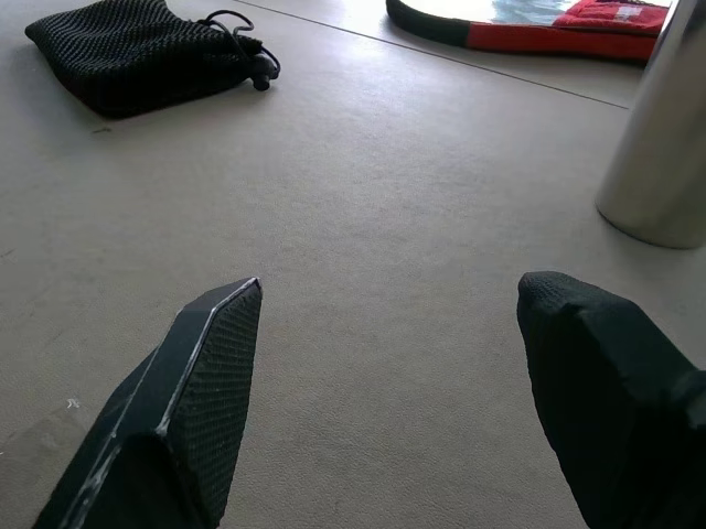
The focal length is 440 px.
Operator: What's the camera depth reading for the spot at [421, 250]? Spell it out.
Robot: One hundred eighty millimetres.
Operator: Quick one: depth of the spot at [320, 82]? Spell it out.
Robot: Two hundred seventy-eight millimetres.
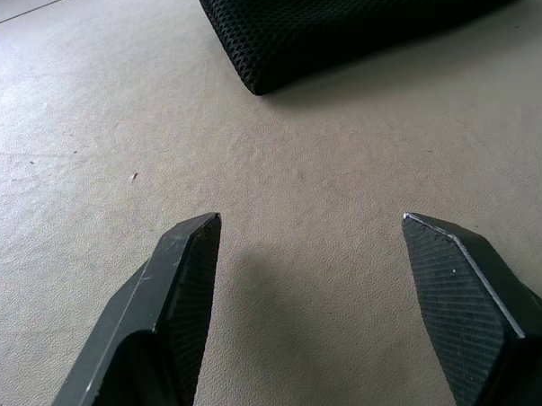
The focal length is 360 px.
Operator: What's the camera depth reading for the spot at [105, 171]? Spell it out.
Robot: One hundred thirty-seven millimetres.
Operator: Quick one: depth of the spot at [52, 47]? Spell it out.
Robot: One hundred ninety-two millimetres.
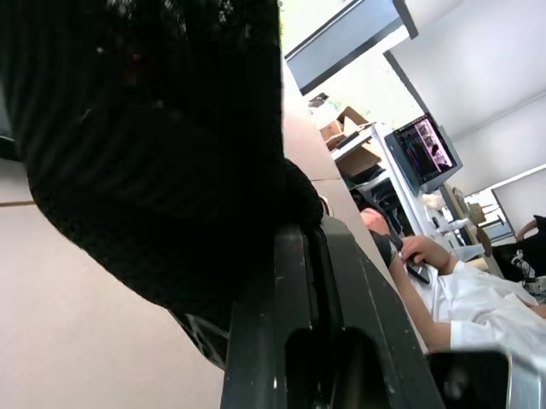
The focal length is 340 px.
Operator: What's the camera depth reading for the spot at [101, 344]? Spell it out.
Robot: One hundred ninety-four millimetres.
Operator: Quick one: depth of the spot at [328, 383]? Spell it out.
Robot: Sixty-three millimetres.
